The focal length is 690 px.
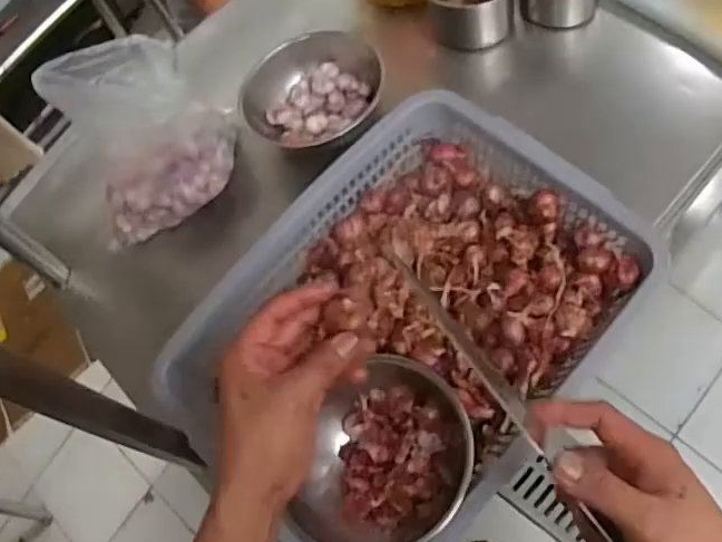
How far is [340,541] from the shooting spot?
556mm

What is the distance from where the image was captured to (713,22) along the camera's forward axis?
0.756 metres

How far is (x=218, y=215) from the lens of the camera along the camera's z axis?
813 millimetres

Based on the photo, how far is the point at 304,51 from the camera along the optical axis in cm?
80.5

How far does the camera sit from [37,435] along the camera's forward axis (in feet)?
5.560

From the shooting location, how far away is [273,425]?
0.427 metres

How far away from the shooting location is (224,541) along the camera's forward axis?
1.330 ft
